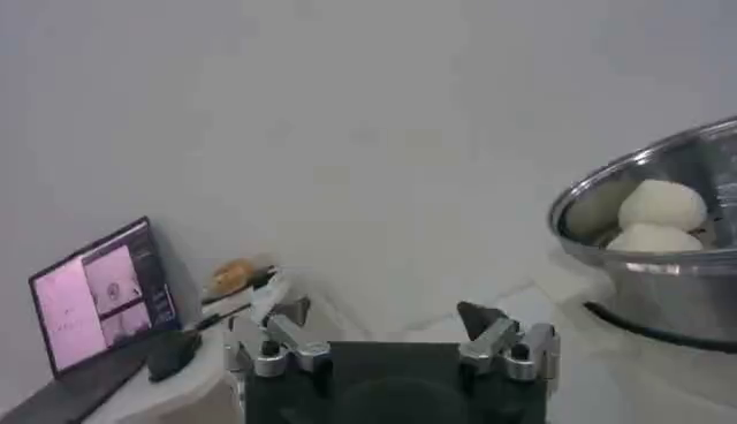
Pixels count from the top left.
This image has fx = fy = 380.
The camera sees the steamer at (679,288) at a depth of 25 cm.
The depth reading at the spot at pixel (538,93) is 64 cm.
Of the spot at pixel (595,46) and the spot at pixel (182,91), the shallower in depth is the spot at pixel (595,46).
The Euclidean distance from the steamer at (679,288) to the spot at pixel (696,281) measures 1 cm.
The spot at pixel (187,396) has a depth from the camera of 47 cm.
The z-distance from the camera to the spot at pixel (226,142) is 76 cm.
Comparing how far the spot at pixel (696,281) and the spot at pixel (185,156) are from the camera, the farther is the spot at pixel (185,156).
